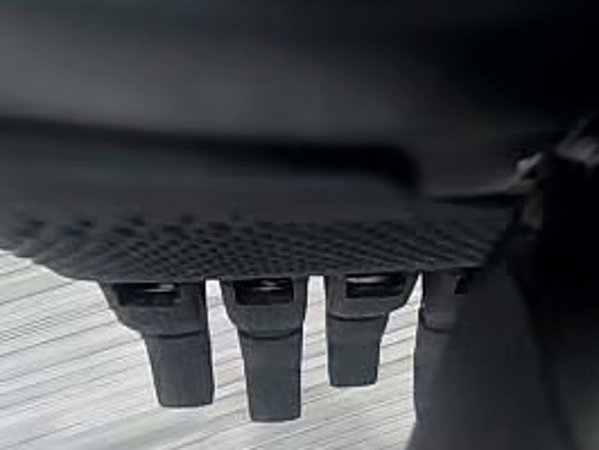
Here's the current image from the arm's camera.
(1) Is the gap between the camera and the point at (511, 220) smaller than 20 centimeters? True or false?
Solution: True
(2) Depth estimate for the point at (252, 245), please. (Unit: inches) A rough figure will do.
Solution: 3 inches
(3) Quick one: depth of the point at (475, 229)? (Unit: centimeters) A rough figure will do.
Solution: 7 centimeters
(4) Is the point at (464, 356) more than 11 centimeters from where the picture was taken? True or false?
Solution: False
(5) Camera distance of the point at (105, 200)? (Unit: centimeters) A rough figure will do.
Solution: 7 centimeters
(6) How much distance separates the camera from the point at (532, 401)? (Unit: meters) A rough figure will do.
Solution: 0.06 meters
